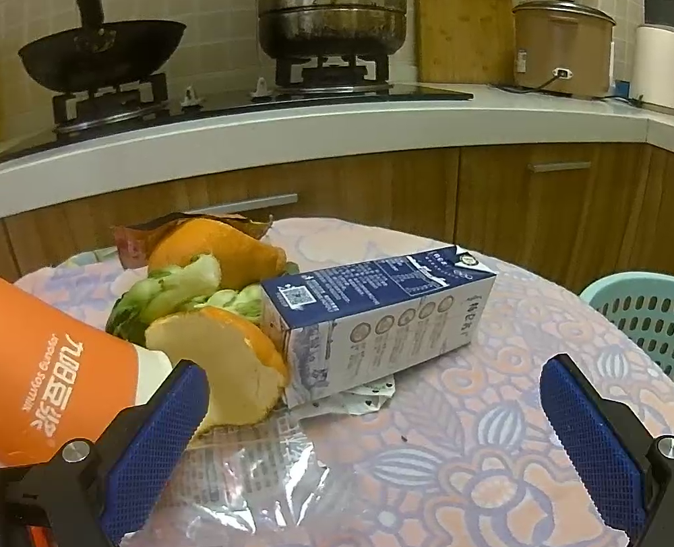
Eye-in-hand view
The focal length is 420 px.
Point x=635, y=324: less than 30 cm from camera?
no

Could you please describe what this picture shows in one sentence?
A gripper's two blue-padded fingers face a kitchen table with a patterned cloth, holding a carton, an orange paper cup, orange peel, green vegetable scraps and clear plastic, with a stove and counter behind.

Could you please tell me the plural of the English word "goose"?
Geese

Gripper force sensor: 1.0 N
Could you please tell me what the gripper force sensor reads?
1.0 N

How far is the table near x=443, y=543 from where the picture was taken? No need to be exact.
15 cm

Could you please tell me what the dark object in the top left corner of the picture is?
A wok on a stove burner

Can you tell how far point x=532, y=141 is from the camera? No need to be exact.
53 cm

